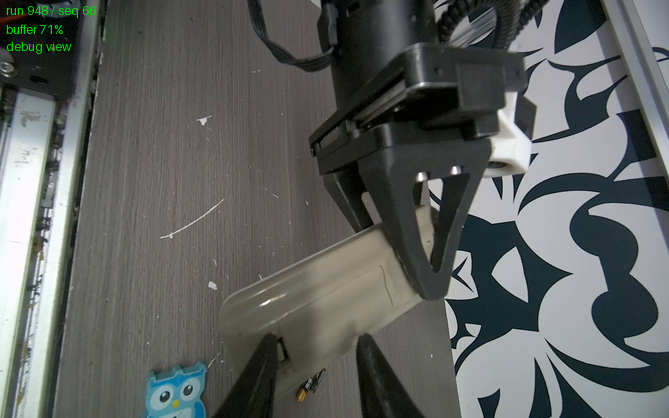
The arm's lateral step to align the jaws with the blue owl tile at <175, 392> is 13.0 cm left.
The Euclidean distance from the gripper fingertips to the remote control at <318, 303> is 1.5 cm.
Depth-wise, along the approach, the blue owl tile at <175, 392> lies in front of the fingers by 6.3 cm.
